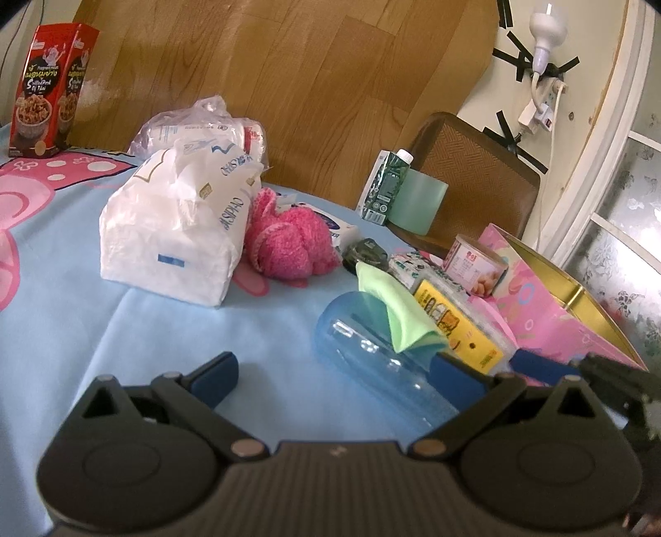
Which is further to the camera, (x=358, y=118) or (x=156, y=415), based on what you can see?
(x=358, y=118)

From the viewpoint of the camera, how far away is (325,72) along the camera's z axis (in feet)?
1.327

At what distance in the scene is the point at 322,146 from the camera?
48.0 cm

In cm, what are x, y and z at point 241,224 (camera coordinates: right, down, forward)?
(-6.0, -3.7, 18.3)

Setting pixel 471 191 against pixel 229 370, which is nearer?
pixel 229 370

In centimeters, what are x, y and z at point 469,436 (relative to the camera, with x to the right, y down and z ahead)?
(3.2, 3.6, 6.3)

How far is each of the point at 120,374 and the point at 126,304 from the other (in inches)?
1.90

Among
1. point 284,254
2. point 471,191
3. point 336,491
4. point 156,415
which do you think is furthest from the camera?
point 471,191

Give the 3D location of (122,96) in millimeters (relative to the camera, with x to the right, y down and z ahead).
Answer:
(-355, -308, 340)

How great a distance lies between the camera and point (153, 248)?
0.476 feet

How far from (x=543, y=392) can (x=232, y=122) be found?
0.421 m

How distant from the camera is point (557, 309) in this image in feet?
0.867

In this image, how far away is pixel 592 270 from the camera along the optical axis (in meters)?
0.572

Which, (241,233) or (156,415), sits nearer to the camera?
(156,415)

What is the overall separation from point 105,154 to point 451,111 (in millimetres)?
570

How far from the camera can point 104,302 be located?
0.137 metres

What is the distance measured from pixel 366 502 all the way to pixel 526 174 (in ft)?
2.332

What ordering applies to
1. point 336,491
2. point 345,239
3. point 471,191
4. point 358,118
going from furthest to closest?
point 471,191 > point 358,118 > point 345,239 > point 336,491

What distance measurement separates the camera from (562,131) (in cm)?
53.1

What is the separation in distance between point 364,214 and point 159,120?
336 mm

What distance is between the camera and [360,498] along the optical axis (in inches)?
1.76

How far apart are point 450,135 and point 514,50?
0.267 m

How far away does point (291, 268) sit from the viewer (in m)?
0.212
